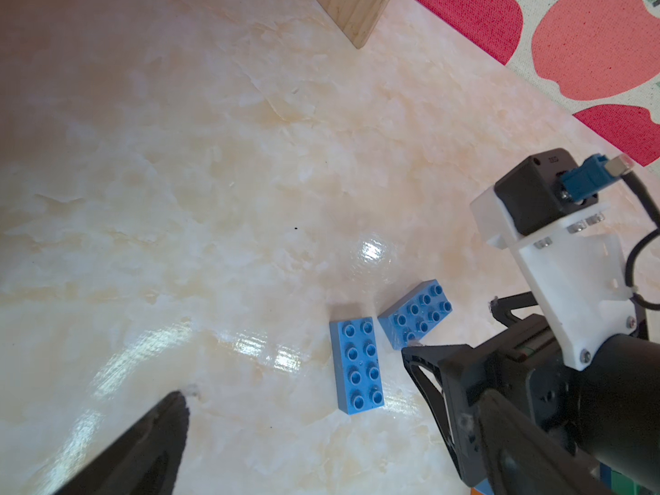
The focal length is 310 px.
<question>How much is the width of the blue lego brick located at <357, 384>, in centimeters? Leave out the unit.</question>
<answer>3.5</answer>
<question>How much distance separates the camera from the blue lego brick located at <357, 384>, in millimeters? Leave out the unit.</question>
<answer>232</answer>
